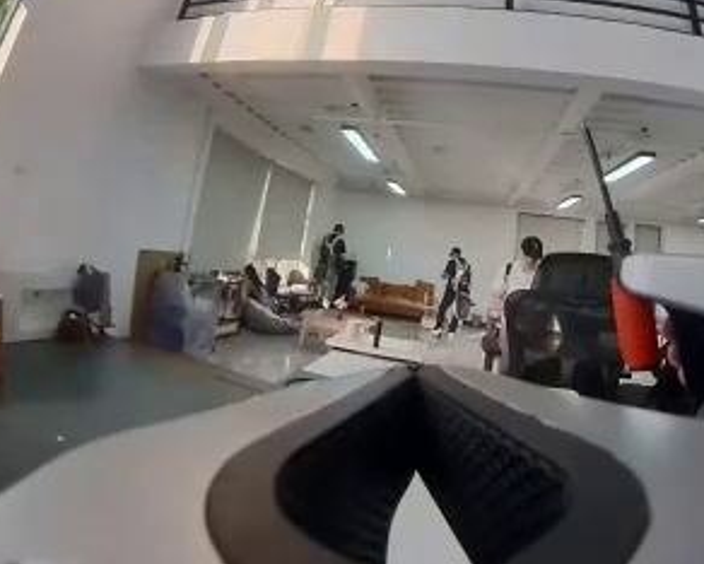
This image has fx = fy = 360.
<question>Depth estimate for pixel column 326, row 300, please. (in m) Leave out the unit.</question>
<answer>7.37</answer>
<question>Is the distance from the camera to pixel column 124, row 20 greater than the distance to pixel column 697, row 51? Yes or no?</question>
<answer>yes</answer>
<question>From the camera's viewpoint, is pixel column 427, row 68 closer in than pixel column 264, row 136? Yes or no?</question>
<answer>yes</answer>
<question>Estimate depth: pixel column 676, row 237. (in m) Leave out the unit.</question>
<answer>5.09</answer>
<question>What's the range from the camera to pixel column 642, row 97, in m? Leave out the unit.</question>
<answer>2.30</answer>
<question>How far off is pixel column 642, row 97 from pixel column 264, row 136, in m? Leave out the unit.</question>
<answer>4.81</answer>
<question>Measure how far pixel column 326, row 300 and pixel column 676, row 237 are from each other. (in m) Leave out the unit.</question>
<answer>6.85</answer>
